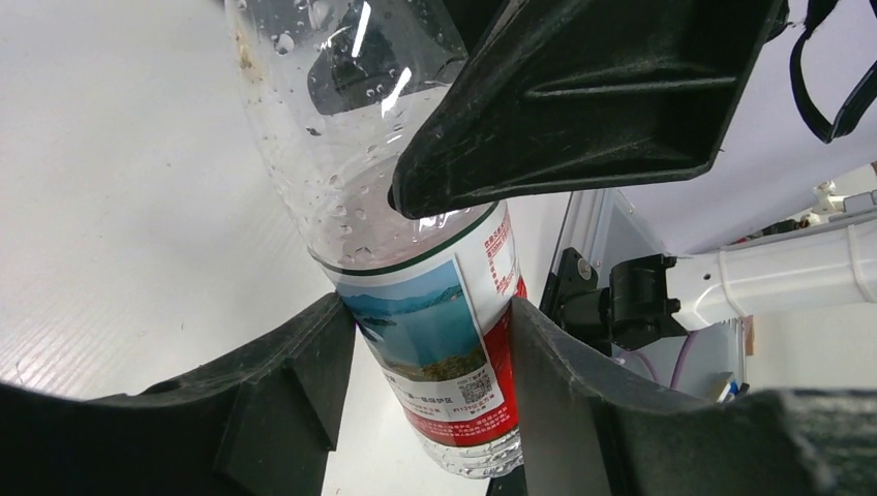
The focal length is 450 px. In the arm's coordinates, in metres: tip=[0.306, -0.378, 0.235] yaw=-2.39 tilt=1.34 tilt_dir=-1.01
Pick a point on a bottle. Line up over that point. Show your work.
Bottle: pixel (440, 279)
Where the gripper would land: (430, 302)
Offset right in the picture: about -0.016 m (measured in the arm's xy plane; from this camera angle, the point appears right of the landing spot)
Offset up in the picture: about -0.003 m
Picture right, in the arm's axes = (cos(yaw), sin(yaw)) = (cos(-2.39), sin(-2.39)) = (-0.731, -0.683)
Picture up, in the arm's axes = (-sin(yaw), cos(yaw)) = (0.683, -0.731)
Move = offset right * picture right + offset up * picture up = -0.016 * (-0.731, -0.683) + (-0.003) * (0.683, -0.731) = (0.010, 0.013) m
Goal = tip + move = (0.306, -0.378) + (0.010, 0.013) = (0.316, -0.365) m
Length of the move = sqrt(0.010^2 + 0.013^2) = 0.016 m
Lined up before the move (within 0.02 m)? 0.016 < 0.02, so yes
